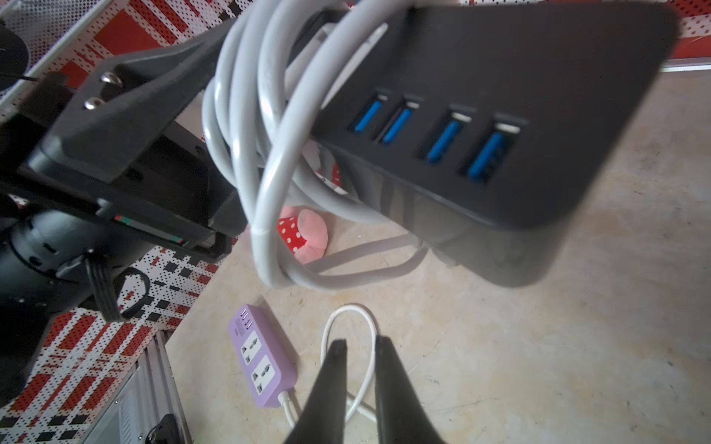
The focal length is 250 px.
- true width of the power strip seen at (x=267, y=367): 65 millimetres
